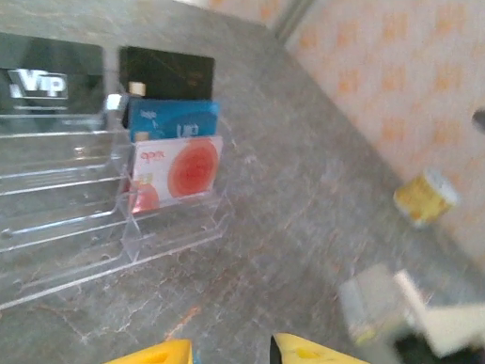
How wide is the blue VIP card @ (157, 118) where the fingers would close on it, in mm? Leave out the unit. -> 27
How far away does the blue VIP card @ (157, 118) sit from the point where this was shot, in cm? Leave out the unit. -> 27.2
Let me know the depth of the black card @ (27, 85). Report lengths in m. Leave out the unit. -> 0.216
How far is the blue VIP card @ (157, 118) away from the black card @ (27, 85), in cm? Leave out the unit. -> 8.7
